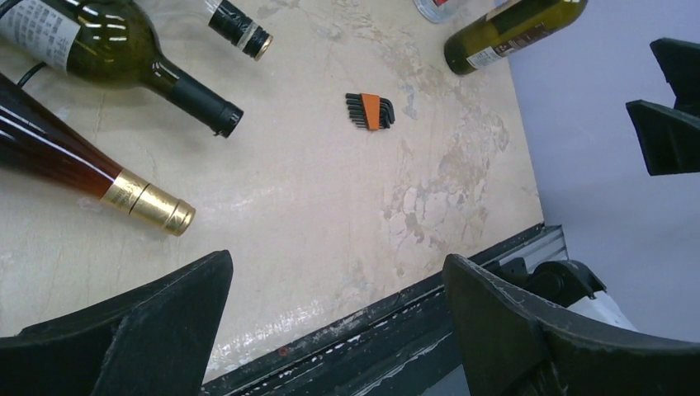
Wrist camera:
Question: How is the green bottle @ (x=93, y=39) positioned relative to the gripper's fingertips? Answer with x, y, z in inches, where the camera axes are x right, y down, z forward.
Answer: -6.8, -5.3, 3.7

